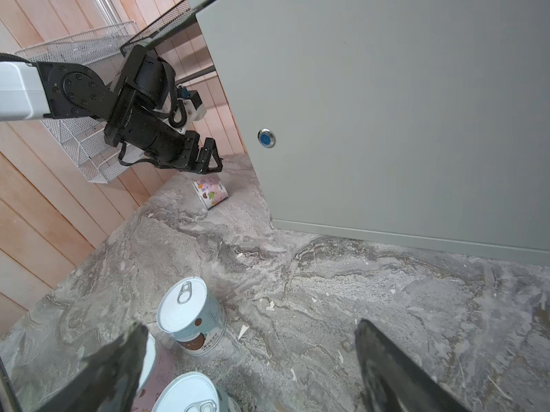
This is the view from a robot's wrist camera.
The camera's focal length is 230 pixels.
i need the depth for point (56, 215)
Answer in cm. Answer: Somewhere near 57.3 cm.
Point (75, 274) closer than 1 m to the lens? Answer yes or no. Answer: Yes.
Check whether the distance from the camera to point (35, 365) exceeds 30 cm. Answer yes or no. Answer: Yes.
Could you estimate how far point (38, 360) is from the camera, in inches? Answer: That's 14.6 in.
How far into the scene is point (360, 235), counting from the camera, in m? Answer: Maybe 0.357 m.
